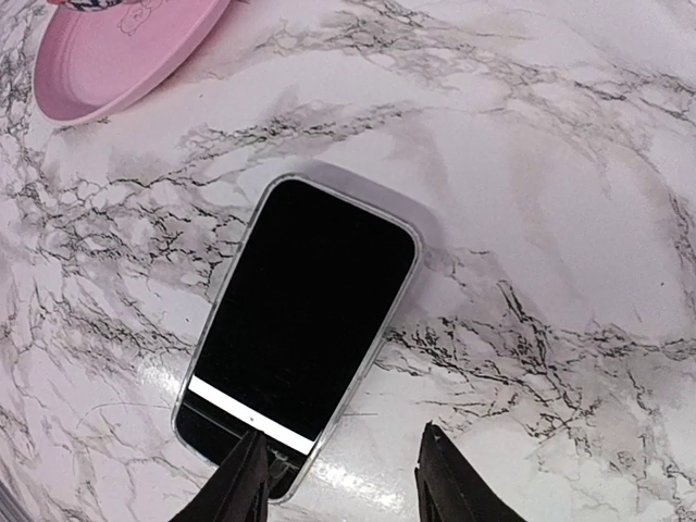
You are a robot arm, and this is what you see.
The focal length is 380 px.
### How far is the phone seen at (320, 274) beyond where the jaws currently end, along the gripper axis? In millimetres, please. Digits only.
76

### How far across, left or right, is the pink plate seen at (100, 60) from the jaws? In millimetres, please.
177 to the left

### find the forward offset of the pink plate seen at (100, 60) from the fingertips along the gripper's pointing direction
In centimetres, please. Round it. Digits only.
19

